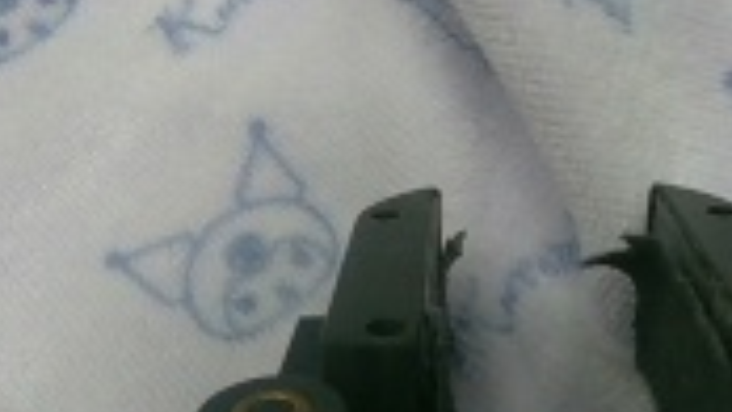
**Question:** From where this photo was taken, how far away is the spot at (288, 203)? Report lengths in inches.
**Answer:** Somewhere near 5 in.

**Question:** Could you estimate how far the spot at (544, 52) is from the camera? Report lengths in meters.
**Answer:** Approximately 0.12 m.

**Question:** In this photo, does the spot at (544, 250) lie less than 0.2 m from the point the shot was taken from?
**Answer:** Yes

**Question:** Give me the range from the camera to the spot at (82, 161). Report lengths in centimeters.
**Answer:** Looks like 14 cm.

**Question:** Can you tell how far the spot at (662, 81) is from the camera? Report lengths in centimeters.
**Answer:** Close to 12 cm.

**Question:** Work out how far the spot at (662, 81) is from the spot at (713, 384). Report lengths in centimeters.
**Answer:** Somewhere around 5 cm.

